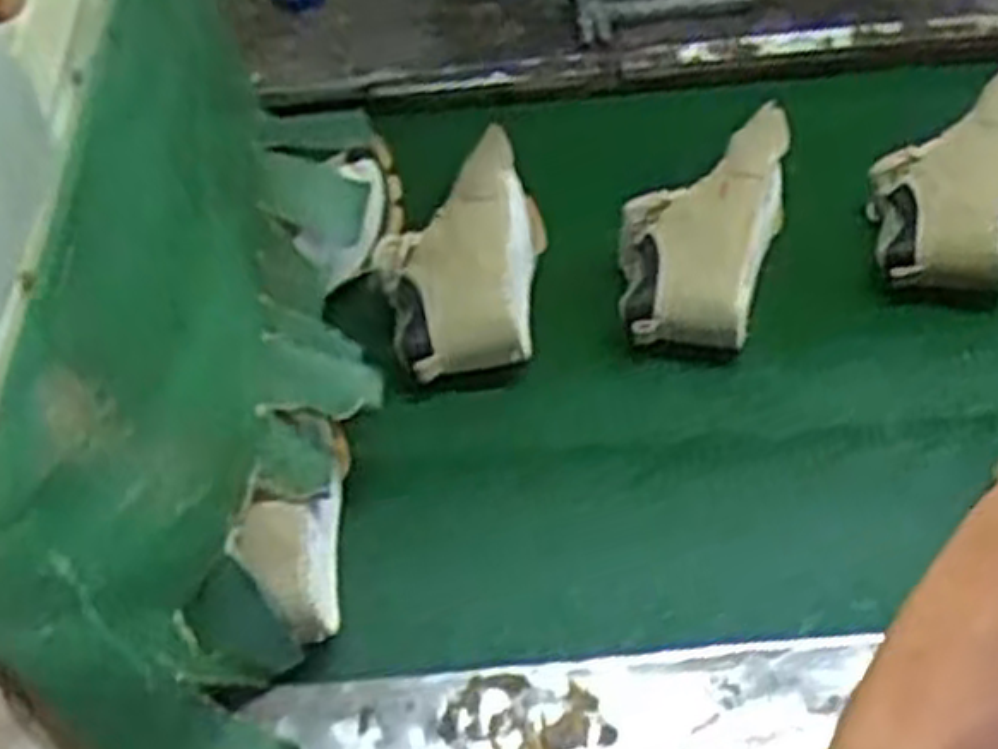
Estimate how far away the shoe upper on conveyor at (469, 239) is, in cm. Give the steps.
Edges: (489, 125), (489, 372)
True span ~ 23.1 cm
Span in pixels = 372 - 125 = 247 px
Focal length ~ 1280 px
Distance = focal length * true span / span in pixels = 1280 * 23.1 / 247 = 119.7 cm
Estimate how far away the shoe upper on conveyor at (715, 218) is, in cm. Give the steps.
Edges: (760, 106), (737, 353)
True span ~ 23.0 cm
Span in pixels = sqrt((760 - 737)**2 + (353 - 106)**2) = 248 px
Distance = focal length * true span / span in pixels = 1280 * 23.0 / 248 = 118.7 cm
